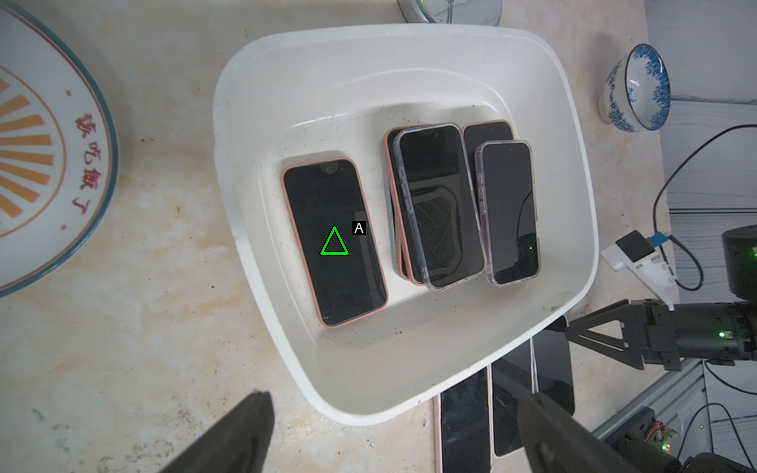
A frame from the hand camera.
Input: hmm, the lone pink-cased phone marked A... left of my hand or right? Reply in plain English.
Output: Measured against the claw, the lone pink-cased phone marked A lies left.
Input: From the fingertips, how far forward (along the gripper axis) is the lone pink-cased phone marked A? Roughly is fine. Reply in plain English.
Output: For the fingertips to be even with the lone pink-cased phone marked A, the arm must advance 17 cm.
